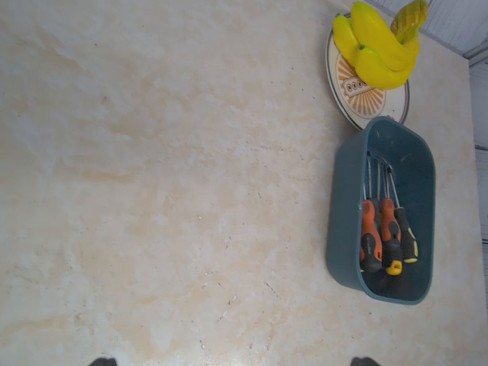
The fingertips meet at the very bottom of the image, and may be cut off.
[request] Could you work out the full three-part move from my fingertips to the teal storage box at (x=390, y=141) in mm? Answer in JSON. Use signs: + is left and down and forward.
[reply] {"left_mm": -269, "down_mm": -12, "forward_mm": 356}
[request] Hey, is the screwdriver at (x=393, y=257) within 800 millimeters of your fingertips right now? Answer in JSON.
[reply] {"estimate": true}
